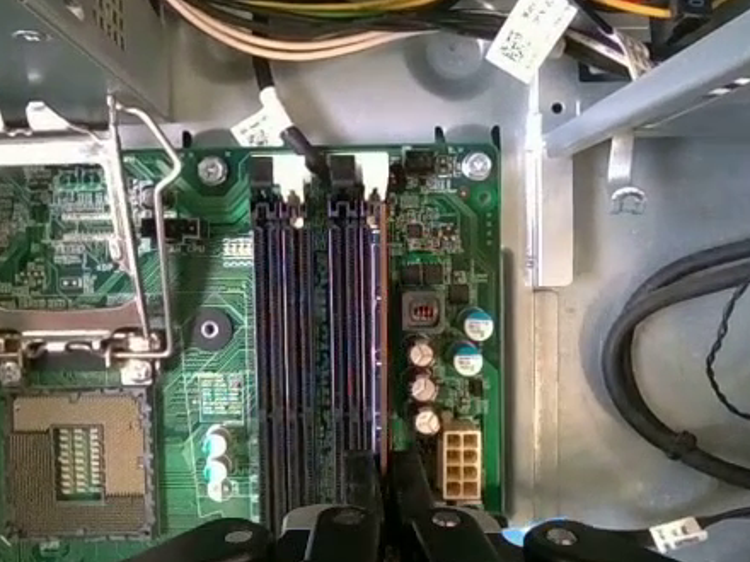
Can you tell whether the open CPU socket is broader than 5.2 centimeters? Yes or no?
No.

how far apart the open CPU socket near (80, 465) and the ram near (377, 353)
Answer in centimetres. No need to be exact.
About 9 centimeters.

